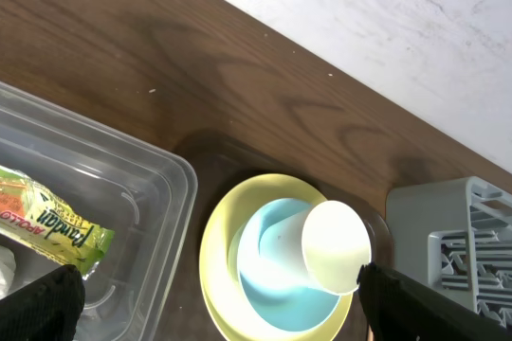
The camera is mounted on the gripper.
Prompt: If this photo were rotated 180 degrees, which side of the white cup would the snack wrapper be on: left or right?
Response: Right.

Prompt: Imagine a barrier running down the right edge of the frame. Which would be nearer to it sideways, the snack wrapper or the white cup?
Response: The white cup.

